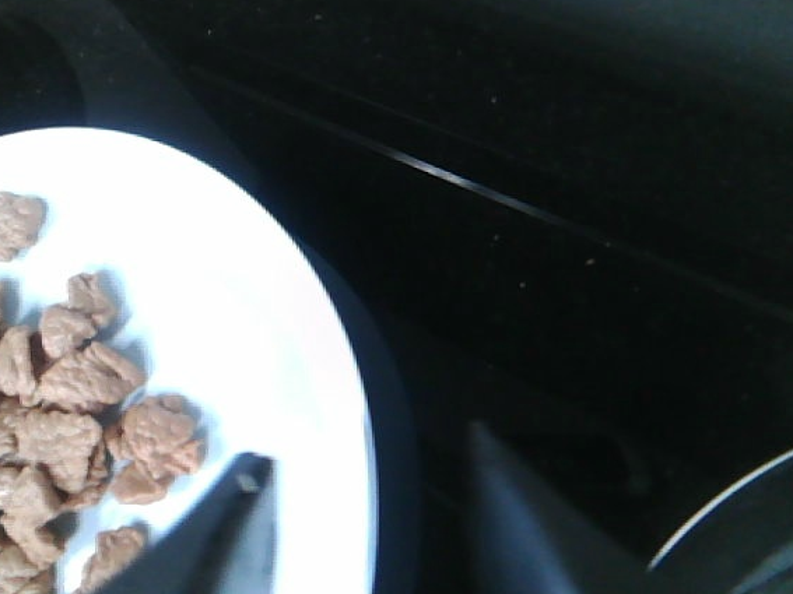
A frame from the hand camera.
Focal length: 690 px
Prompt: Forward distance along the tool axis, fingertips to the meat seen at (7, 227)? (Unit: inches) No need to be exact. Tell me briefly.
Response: 4 inches more.

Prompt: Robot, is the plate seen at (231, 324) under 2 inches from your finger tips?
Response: no

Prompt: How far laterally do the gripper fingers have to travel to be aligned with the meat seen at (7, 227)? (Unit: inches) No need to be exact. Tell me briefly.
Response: 4 inches to the left, roughly.

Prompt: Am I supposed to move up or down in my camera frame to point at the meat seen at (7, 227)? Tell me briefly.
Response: Camera frame says up.

